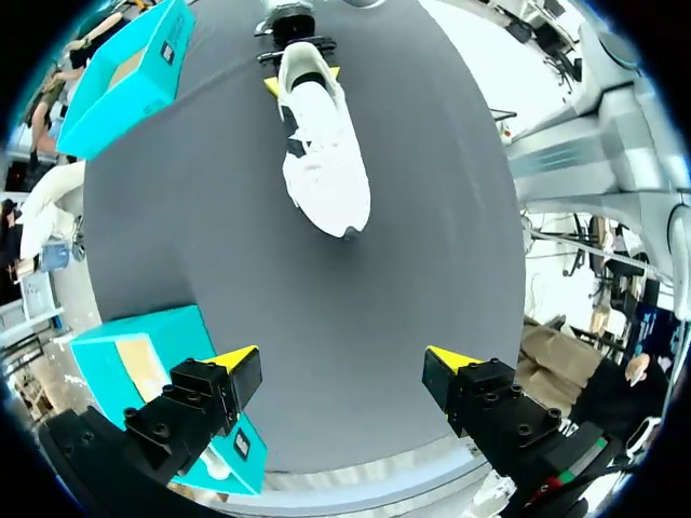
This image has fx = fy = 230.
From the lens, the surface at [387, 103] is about 322 mm away.
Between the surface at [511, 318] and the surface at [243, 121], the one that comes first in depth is the surface at [243, 121].
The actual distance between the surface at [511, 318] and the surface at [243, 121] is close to 666 mm.
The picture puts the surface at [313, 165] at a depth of 252 mm.
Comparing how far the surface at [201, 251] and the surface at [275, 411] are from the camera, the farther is the surface at [275, 411].
